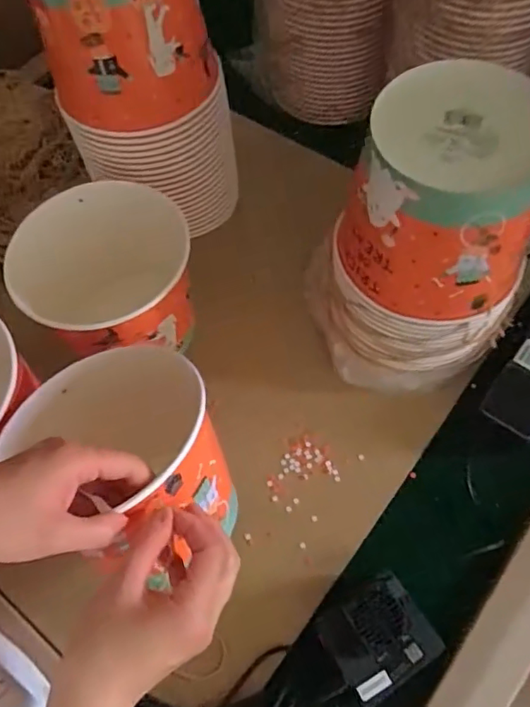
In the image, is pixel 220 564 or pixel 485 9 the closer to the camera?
pixel 220 564

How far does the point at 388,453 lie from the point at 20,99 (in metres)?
0.651

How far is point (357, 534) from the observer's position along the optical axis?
49.8cm

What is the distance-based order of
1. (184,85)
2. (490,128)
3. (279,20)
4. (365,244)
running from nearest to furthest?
1. (490,128)
2. (365,244)
3. (184,85)
4. (279,20)

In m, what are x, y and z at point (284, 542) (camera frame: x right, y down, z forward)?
(0.018, 0.171, 0.498)

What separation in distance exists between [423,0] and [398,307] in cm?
31.9

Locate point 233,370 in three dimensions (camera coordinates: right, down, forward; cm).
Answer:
(-3.3, 1.8, 58.9)

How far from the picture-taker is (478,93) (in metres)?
0.393

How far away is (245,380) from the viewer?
58.1cm

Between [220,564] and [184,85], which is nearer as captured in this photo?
[220,564]

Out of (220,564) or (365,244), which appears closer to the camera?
(220,564)

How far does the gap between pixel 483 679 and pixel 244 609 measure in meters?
0.199

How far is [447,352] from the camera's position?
50.0 cm

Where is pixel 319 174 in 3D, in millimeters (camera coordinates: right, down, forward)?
(68, -223, 693)

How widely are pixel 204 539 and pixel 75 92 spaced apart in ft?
1.341

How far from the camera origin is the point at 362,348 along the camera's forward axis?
52.7 cm

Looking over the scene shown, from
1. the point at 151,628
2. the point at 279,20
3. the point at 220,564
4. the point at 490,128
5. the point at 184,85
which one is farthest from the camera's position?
the point at 279,20

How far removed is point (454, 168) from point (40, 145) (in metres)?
0.559

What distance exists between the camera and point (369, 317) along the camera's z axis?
1.605 feet

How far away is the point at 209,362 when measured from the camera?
1.958 ft

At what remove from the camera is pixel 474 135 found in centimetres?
38.8

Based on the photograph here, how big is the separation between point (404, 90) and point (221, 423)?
0.334 metres

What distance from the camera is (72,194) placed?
53.4 centimetres
